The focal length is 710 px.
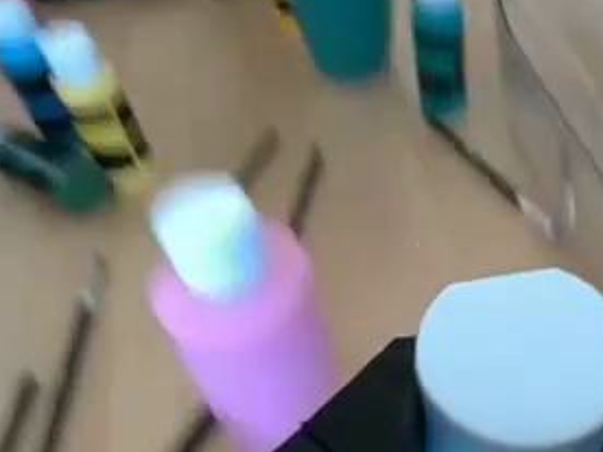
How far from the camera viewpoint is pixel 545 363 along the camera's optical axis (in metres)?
0.083

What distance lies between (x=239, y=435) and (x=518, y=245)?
0.202 m

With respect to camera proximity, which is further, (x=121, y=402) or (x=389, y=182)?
(x=389, y=182)

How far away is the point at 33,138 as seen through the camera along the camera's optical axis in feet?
1.602

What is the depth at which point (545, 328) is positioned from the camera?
0.282ft

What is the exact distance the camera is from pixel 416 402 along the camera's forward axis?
0.085 meters

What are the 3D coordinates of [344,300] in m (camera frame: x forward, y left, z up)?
(0.388, -0.024, -0.040)

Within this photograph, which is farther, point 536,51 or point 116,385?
point 536,51

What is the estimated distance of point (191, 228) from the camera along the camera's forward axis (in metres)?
0.207

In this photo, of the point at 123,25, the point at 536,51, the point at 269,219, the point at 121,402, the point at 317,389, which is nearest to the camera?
the point at 317,389

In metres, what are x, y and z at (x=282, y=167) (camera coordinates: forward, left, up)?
(0.474, 0.010, 0.038)

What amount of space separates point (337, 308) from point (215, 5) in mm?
358

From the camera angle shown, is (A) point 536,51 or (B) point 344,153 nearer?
(B) point 344,153

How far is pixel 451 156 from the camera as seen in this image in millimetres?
454

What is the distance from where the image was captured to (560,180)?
0.419 m

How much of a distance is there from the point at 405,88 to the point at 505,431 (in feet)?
1.486

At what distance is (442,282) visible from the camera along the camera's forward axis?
0.383 m

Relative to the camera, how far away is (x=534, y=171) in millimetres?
430

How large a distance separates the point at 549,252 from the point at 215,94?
0.916 ft

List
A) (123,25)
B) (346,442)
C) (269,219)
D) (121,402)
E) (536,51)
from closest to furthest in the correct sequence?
(346,442)
(121,402)
(269,219)
(536,51)
(123,25)

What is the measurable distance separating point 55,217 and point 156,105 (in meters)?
0.117

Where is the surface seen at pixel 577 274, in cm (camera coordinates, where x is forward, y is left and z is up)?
(36.7, -15.0, -2.6)

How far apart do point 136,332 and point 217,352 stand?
194mm
